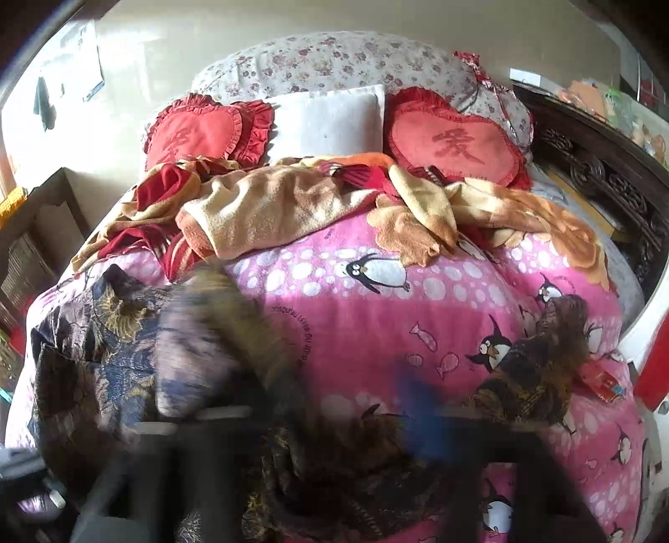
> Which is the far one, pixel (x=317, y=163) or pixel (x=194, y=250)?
Pixel (x=317, y=163) is deeper.
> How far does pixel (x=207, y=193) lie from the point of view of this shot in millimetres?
253 millimetres.
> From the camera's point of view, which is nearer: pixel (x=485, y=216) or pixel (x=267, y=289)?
Pixel (x=267, y=289), it seems.
